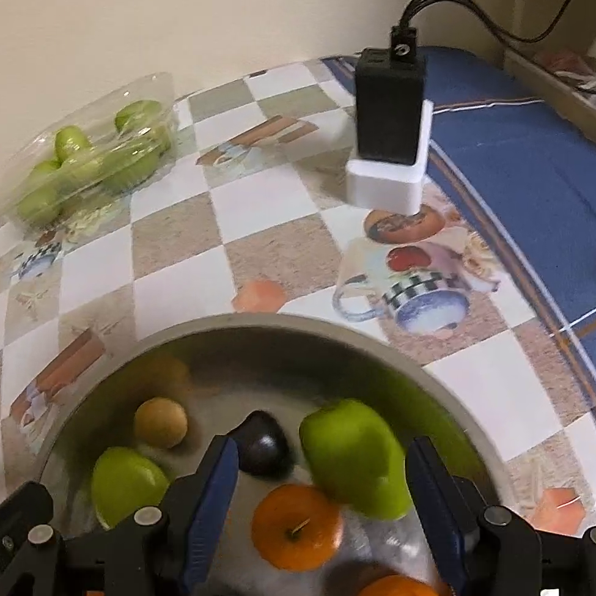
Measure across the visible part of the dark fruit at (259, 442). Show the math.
Actual size: about 3.1 cm
Endpoints: (249, 414), (272, 478)
Apparent size = sqrt((272 - 249)^2 + (478 - 414)^2) = 68 px
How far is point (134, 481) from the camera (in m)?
0.153
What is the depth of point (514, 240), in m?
0.214
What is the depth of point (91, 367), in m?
0.206
